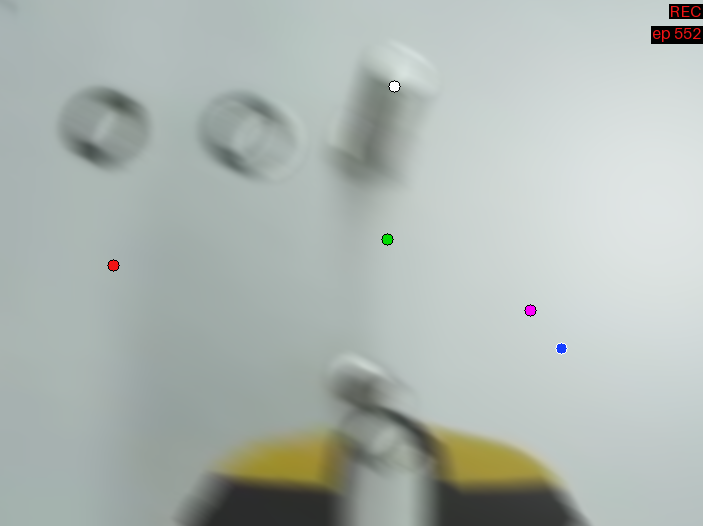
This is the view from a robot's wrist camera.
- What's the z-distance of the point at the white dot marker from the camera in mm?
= 148
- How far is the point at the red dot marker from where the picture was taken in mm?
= 190
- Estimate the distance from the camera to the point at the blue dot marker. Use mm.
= 204
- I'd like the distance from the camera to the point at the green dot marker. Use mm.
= 205
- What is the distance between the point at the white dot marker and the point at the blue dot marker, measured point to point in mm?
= 133
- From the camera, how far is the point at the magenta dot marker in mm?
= 206
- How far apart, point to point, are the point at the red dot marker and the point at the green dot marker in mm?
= 113
